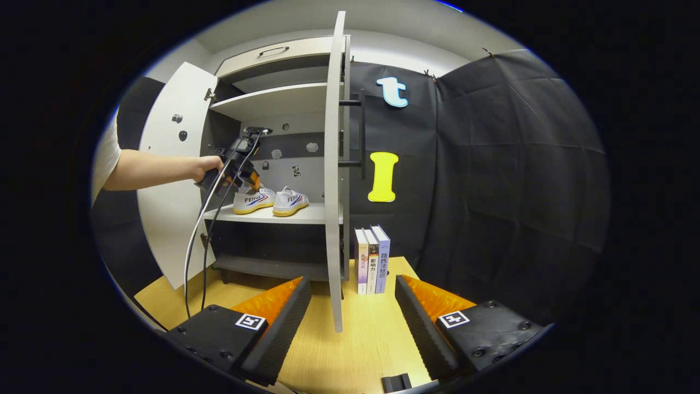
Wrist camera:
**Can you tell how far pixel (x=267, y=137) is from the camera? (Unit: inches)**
It's roughly 26.3in from the lens.

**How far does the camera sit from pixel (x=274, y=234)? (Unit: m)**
That's 0.780m.

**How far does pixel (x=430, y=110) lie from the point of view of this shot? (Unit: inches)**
Looks like 34.7in.

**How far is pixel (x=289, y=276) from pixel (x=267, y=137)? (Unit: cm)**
I get 64.3cm.

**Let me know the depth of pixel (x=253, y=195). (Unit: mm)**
507mm.

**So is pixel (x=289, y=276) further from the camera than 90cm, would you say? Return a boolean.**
false

